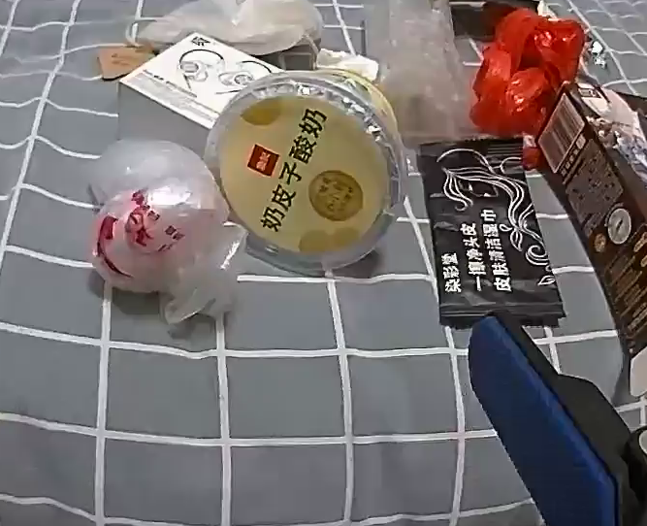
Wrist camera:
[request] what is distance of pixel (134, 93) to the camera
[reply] Looks like 275 mm.
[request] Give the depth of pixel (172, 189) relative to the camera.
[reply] Approximately 209 mm.
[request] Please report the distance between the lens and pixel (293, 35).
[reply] I'd say 319 mm.
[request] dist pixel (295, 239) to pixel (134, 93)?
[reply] Around 109 mm, point to point.
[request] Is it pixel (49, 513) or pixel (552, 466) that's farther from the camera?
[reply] Pixel (49, 513) is the farther one.
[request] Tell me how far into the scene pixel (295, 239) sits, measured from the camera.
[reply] 261 mm, roughly.
